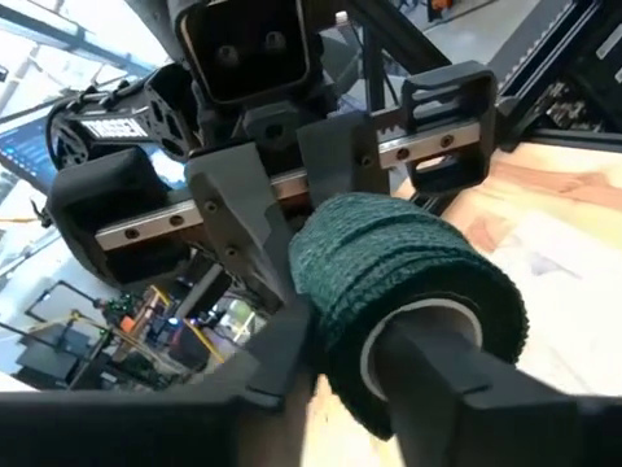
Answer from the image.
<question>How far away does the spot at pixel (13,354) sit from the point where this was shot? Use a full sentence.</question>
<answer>The range from the camera to the spot at pixel (13,354) is 3.89 m.</answer>
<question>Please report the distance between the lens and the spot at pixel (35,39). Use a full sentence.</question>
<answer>Relative to the camera, the spot at pixel (35,39) sits at a depth of 3.66 m.</answer>
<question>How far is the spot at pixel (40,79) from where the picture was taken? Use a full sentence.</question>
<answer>From where the picture was taken, the spot at pixel (40,79) is about 3.79 m away.</answer>
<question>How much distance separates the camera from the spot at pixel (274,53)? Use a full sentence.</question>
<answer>Relative to the camera, the spot at pixel (274,53) sits at a depth of 0.17 m.</answer>
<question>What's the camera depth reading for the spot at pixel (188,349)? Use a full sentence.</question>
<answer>The z-distance from the camera to the spot at pixel (188,349) is 3.99 m.</answer>
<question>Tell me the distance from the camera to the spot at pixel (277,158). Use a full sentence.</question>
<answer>The spot at pixel (277,158) has a depth from the camera of 0.17 m.</answer>
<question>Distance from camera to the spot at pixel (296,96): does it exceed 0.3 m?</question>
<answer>No.</answer>
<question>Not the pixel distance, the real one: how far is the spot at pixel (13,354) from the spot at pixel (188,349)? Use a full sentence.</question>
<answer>The segment joining the spot at pixel (13,354) and the spot at pixel (188,349) has a length of 1.63 m.</answer>
